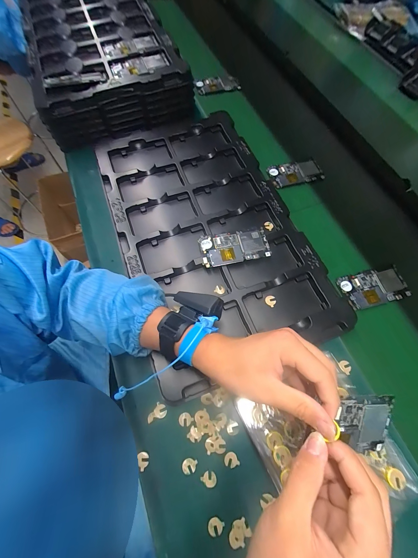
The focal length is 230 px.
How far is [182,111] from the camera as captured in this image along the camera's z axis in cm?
55.7

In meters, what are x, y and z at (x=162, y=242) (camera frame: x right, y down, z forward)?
(-0.090, -0.070, 0.440)

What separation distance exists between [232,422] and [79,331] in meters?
0.253

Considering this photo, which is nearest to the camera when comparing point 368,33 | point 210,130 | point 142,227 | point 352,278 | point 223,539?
point 223,539

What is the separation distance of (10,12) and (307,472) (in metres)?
1.223

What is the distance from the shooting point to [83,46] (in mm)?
550

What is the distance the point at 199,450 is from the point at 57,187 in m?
1.153

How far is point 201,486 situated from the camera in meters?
0.301

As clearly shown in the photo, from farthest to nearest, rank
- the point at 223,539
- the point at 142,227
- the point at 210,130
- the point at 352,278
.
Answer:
the point at 210,130 > the point at 142,227 > the point at 352,278 > the point at 223,539

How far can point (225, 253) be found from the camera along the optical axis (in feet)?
1.345

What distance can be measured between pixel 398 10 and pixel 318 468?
59.66 inches

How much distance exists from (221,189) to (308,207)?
0.228 metres

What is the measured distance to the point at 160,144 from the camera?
1.742 ft

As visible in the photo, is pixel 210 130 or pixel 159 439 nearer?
pixel 159 439

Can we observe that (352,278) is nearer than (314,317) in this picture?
No

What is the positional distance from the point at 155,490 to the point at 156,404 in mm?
100

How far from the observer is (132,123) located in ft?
1.763

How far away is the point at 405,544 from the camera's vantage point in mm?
309

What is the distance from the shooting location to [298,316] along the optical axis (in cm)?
38.1

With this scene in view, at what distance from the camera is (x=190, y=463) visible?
0.310 metres

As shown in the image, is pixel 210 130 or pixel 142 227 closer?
pixel 142 227

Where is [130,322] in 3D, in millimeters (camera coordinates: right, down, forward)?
(-102, 56, 296)

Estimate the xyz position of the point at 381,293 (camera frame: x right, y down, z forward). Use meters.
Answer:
(0.310, 0.026, 0.411)
